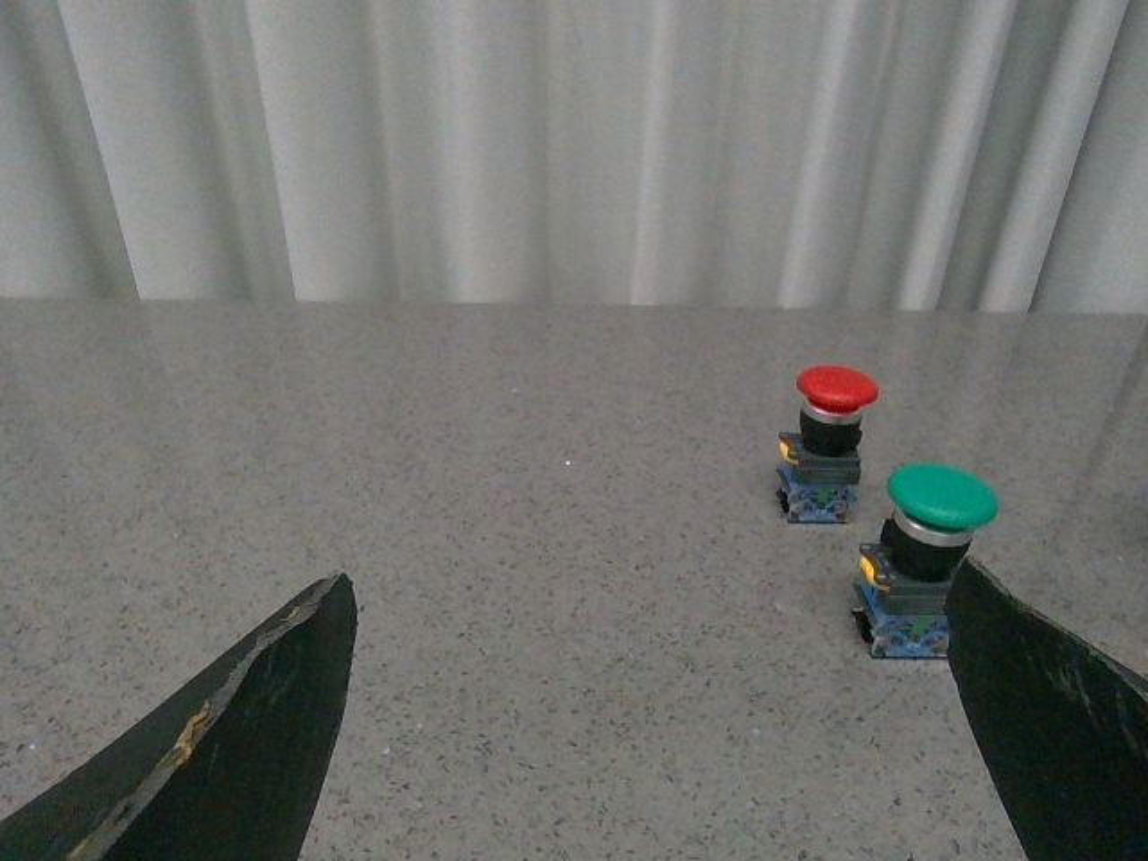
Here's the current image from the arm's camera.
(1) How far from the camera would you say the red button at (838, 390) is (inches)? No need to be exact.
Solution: 13 in.
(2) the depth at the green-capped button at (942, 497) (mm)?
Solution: 265 mm.
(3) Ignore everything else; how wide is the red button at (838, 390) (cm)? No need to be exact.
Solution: 4 cm.
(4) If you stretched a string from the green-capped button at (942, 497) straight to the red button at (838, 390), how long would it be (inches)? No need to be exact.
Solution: 4 in.
